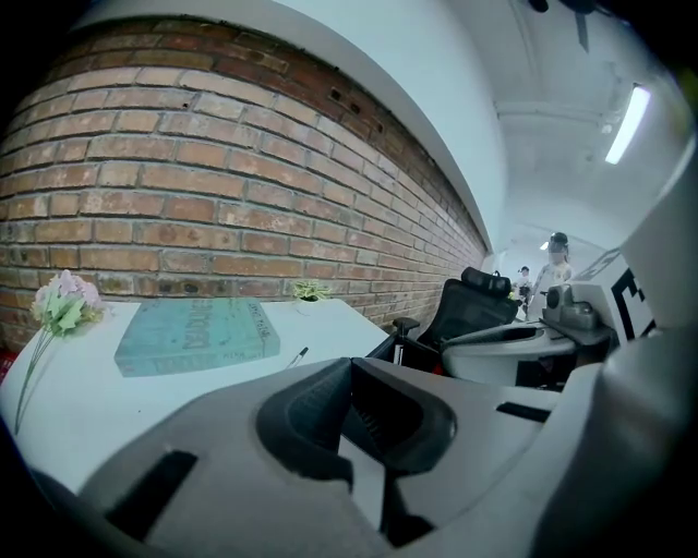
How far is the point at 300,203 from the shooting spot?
1.301 ft

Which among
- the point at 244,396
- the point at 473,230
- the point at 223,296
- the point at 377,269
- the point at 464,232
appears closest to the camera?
the point at 244,396

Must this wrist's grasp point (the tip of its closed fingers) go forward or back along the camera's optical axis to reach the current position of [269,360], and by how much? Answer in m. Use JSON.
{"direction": "forward", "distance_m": 0.127}

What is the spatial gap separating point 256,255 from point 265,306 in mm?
133

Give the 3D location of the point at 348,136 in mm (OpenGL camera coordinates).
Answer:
(-2, 422, -401)

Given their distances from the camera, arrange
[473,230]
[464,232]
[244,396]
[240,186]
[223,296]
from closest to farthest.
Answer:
[244,396], [240,186], [223,296], [464,232], [473,230]

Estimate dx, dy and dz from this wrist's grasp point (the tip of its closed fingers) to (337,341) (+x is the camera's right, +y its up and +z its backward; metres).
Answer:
(-0.033, -0.083, -0.227)

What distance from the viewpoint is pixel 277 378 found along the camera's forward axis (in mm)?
72

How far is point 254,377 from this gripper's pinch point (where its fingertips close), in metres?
0.190

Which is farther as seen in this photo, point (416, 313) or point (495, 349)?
point (416, 313)

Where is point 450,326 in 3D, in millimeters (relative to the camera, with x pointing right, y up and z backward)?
(657, -314, -939)

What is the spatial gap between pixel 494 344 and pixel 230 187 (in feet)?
1.578

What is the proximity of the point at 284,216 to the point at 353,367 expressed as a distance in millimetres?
393

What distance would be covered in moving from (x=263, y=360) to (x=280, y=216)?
32.5 centimetres

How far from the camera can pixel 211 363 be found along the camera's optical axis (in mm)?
176

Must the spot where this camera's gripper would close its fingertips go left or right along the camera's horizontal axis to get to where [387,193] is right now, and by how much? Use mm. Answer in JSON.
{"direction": "right", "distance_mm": 137}

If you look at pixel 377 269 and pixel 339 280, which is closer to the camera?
pixel 339 280

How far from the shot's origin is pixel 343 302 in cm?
55.4

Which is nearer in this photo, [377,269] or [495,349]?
[495,349]

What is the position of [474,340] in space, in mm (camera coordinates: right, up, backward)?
(100, -50, -108)

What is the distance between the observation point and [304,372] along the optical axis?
0.082m

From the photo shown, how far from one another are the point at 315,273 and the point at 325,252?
7.0 cm

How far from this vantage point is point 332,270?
0.532 meters

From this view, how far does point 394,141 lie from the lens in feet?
1.652

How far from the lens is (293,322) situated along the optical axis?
367 mm

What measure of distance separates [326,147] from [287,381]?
51.5 cm

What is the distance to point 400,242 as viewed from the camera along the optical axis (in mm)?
714
